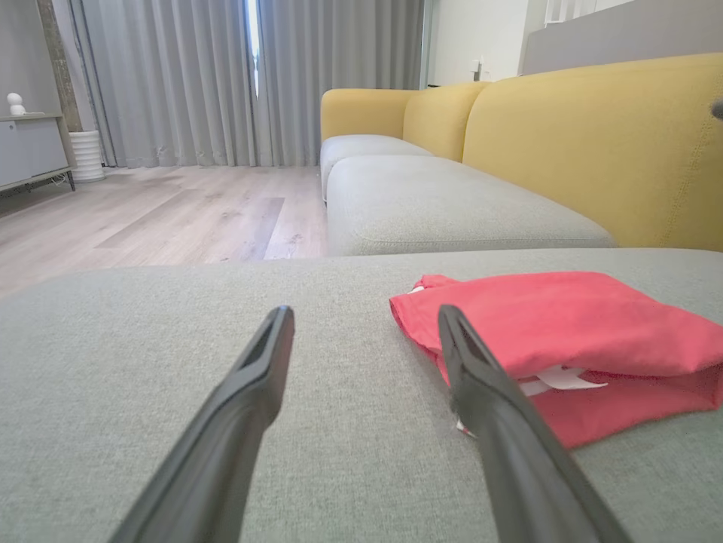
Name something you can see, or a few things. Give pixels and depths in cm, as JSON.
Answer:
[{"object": "garment", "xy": [575, 340], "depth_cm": 21.5}]

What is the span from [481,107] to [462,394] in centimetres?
162.7

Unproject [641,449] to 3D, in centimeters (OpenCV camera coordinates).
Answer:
(16.2, 10.3, 20.1)

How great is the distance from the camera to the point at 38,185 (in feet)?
8.409

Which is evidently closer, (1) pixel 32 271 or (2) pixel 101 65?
(1) pixel 32 271

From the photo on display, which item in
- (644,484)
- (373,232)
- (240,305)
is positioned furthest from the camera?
(373,232)

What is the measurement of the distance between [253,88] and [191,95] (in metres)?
0.556

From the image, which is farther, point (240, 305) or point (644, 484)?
point (240, 305)

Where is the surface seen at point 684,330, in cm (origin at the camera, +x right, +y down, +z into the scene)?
(22.1, 4.0, 24.2)

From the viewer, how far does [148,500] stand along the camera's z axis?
5.3cm

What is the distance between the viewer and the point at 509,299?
0.280m

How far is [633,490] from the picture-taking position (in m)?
0.181

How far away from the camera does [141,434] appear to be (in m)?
0.207

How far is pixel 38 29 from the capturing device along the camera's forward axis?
2497 mm

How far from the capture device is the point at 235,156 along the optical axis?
3.563m

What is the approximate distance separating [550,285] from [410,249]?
0.363 m

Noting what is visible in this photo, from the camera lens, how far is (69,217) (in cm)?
191.9

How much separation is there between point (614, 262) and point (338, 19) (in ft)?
11.605
